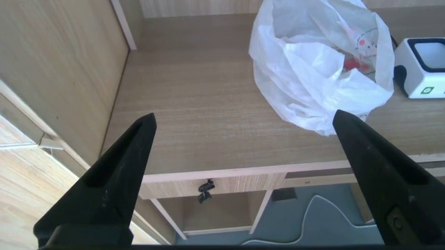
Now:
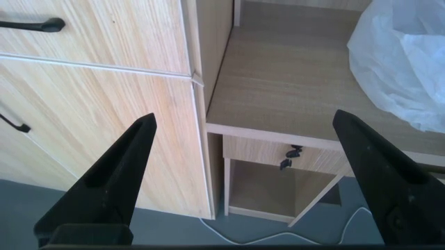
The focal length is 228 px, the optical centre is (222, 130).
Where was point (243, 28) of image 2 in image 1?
[141, 50]
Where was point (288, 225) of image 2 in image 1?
[249, 232]
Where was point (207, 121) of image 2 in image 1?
hidden
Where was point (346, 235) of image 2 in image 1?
[305, 226]
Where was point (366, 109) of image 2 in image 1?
[271, 122]
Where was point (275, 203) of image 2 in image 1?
[230, 215]
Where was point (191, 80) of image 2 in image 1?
[41, 147]
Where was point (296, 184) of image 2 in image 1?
hidden
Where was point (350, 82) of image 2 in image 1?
[255, 95]
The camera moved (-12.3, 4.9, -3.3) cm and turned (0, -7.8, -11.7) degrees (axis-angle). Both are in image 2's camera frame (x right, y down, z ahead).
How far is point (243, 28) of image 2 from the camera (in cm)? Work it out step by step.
Same point in image 1: (141, 50)
Lens distortion: small
With the camera's turn undone = (141, 50) rotated by (0, 7.8, 11.7) degrees = (191, 41)
Disparity in x = 191 - 243 = -52 px
Pixels from centre = 191 - 222 = -31 px
Depth = (focal length * move right - pixels from centre * move ahead) / disparity = (228 * (-12.3) - (-31) * (-3.3)) / (-52) = (-2804.4 - 102.3) / (-52) = -2906.7 / (-52) = 55.9 cm
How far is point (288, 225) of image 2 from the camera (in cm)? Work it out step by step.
Same point in image 1: (249, 232)
Lens distortion: small
With the camera's turn undone = (249, 232) rotated by (0, 7.8, 11.7) degrees = (259, 241)
Disparity in x = 259 - 288 = -29 px
Pixels from centre = 259 - 222 = 37 px
Depth = (focal length * move right - pixels from centre * move ahead) / disparity = (228 * (-12.3) - 37 * (-3.3)) / (-29) = (-2804.4 - (-122.1)) / (-29) = -2682.3 / (-29) = 92.5 cm
